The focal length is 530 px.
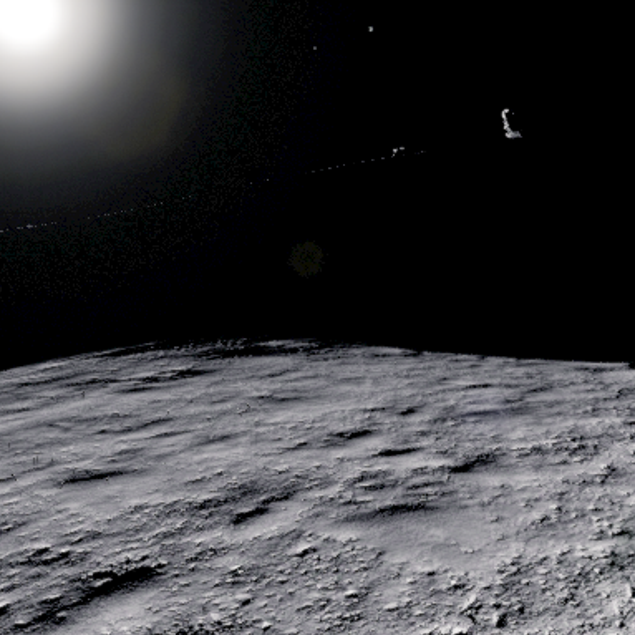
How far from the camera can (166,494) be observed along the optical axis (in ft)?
21.2

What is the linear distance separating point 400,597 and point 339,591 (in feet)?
1.59

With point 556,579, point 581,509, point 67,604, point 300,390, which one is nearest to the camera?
point 556,579

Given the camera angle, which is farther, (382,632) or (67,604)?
(67,604)

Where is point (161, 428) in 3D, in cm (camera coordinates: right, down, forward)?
(-269, 203, 980)

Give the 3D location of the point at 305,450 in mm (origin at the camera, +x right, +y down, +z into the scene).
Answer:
(-119, 1930, 7589)

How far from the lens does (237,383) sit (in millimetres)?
12726

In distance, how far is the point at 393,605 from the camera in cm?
371

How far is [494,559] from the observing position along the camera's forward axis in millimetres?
4118

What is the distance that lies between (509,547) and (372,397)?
20.6 feet

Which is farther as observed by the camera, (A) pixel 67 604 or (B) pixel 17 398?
(B) pixel 17 398

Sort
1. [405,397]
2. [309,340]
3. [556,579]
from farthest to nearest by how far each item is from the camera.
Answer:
[309,340] → [405,397] → [556,579]

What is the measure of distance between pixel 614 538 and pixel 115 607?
405cm

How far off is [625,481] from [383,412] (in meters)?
4.51

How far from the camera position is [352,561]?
4394 millimetres

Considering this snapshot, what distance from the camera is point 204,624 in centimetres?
384

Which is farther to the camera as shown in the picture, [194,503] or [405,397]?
[405,397]

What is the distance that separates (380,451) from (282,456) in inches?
53.2

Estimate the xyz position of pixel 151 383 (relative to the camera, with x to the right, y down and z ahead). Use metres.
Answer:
(-3.93, 1.70, 13.53)

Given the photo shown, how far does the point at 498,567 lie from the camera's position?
157 inches

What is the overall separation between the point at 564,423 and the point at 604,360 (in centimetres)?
542

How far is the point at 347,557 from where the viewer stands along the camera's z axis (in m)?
4.46

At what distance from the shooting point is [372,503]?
5.54 metres
